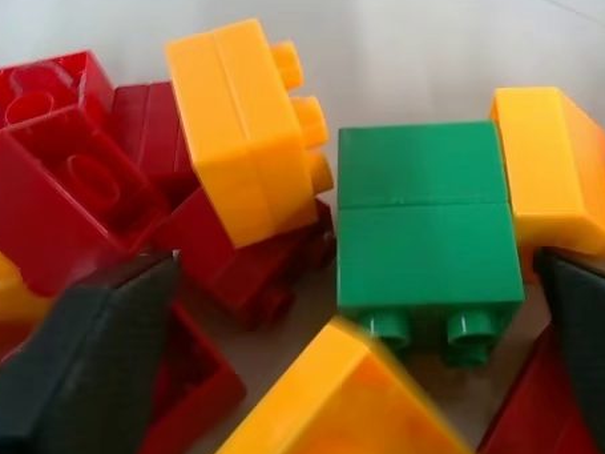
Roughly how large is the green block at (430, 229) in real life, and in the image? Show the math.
True size ~ 4.3 cm
Edges: (430, 124), (430, 341)
Size in pixels = 341 - 124 = 217 px
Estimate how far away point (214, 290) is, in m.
0.105
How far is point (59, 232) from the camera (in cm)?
9.5
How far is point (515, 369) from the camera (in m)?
0.108
